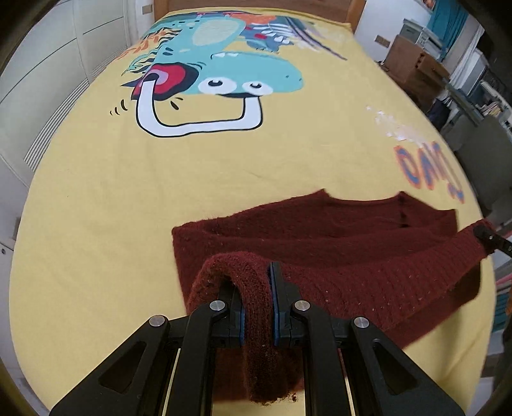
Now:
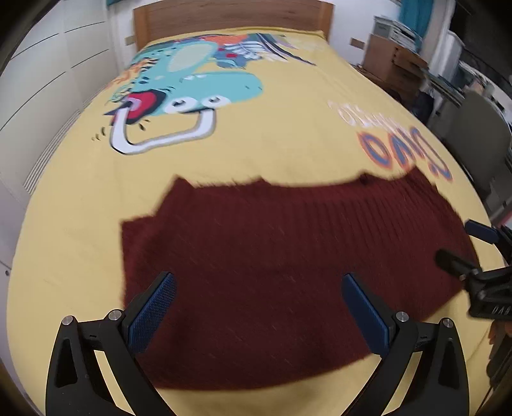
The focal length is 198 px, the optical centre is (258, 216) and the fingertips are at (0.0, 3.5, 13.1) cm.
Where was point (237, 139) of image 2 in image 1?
[288, 136]
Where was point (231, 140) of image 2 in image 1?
[282, 137]
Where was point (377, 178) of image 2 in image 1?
[411, 198]
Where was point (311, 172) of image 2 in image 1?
[358, 183]
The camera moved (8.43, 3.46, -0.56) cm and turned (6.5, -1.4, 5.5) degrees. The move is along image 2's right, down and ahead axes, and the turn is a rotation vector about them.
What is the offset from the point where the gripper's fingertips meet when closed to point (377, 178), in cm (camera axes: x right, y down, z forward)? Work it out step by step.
Match in image 1: (411, 198)
Lens distortion: too large to triangulate
Depth ~ 27.8 cm
Right of the camera ~ 19.6 cm
Down from the camera ~ -6.2 cm
Offset = (right, down, depth) - fingertips = (19.6, -6.2, 27.8) - (0.0, 3.5, 13.1) = (19.6, -9.7, 14.7) cm
Would the fingertips close on that exact spot? no
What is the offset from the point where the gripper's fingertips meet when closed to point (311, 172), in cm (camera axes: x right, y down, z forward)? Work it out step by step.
Match in image 1: (358, 183)
Lens distortion: too large to triangulate
Depth ~ 29.1 cm
Right of the camera ~ 8.2 cm
Down from the camera ~ -6.8 cm
Offset = (right, down, depth) - fingertips = (8.2, -6.8, 29.1) - (0.0, 3.5, 13.1) = (8.2, -10.3, 16.0) cm
Would the fingertips close on that exact spot? no
